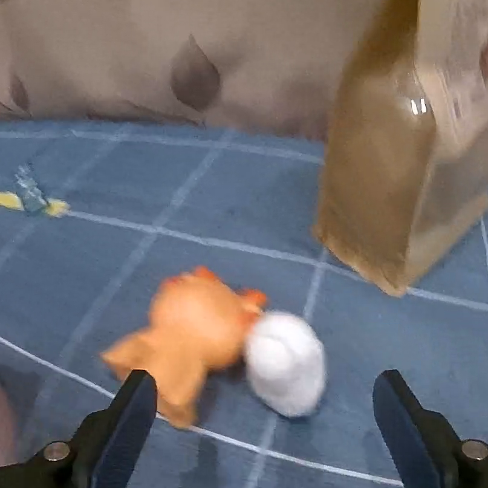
Q: To find the orange soft toy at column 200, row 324 in the image after spotting the white ball, should I look left or right?
A: Left.
Q: If a tape measure were stretched from the white ball to the orange soft toy, which way would it unroll in the image, left or right?
A: Left.
